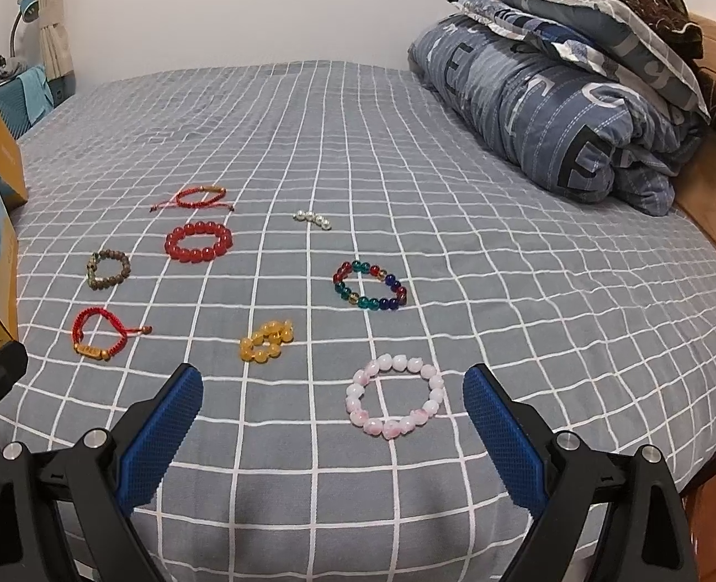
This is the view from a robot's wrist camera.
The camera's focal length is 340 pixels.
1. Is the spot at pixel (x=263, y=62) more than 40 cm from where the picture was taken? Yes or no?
Yes
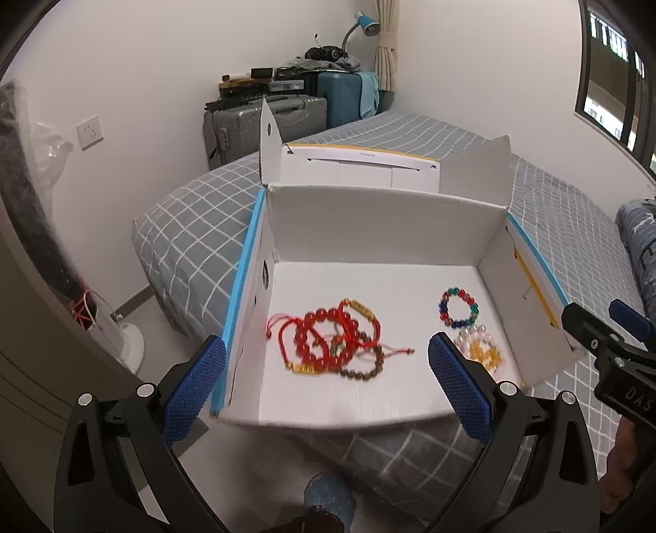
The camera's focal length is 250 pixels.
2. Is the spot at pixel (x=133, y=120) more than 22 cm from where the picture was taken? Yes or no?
Yes
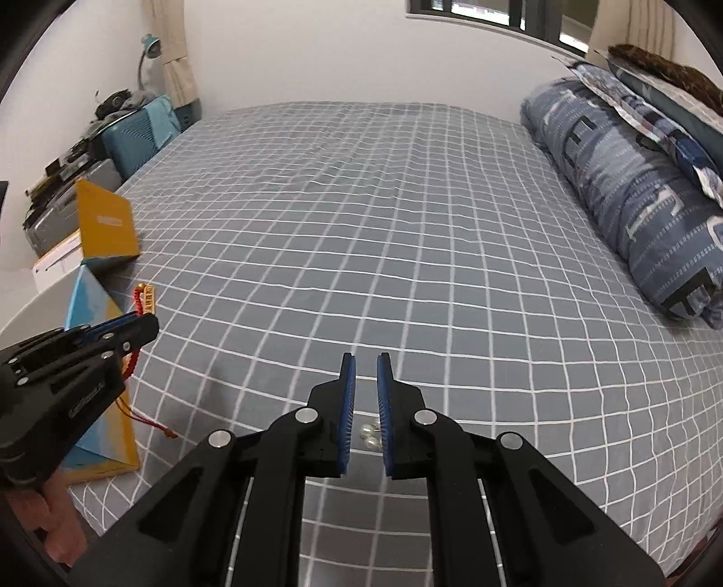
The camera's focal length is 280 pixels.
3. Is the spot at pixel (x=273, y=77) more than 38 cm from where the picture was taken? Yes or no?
Yes
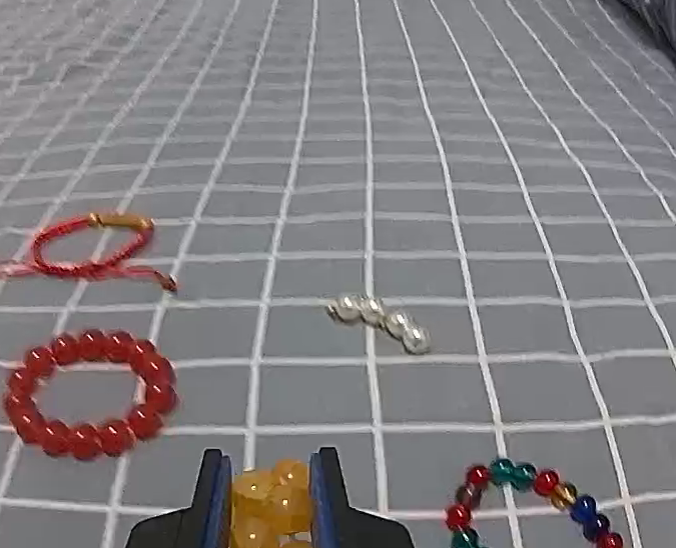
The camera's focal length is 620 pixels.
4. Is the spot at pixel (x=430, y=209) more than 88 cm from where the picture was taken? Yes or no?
No
